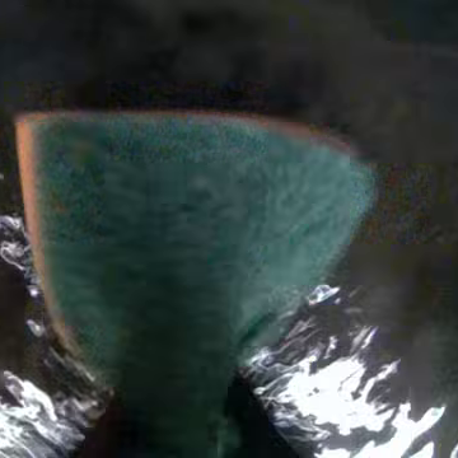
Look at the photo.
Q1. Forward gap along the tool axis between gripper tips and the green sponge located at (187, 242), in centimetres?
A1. 0.6 cm

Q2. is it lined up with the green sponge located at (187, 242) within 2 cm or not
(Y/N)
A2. N

